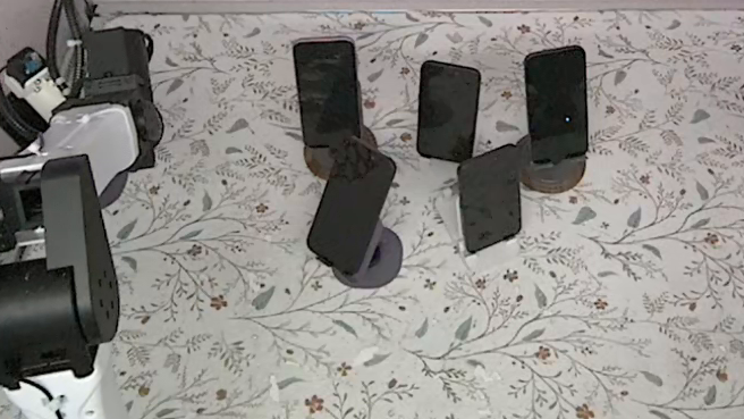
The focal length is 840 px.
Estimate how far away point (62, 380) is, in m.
0.559
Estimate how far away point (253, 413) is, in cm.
87.1
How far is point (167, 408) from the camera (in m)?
0.872
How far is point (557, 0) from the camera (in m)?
1.277
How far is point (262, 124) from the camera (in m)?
1.106
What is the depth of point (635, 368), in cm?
89.9
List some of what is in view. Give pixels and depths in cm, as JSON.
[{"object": "grey round stand front", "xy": [383, 257], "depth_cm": 98.4}]
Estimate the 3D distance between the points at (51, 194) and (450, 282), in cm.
51.5
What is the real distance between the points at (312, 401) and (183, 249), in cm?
24.4
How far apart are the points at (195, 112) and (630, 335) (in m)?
0.617
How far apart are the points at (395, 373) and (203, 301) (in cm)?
23.2
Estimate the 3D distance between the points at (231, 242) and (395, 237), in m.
0.192
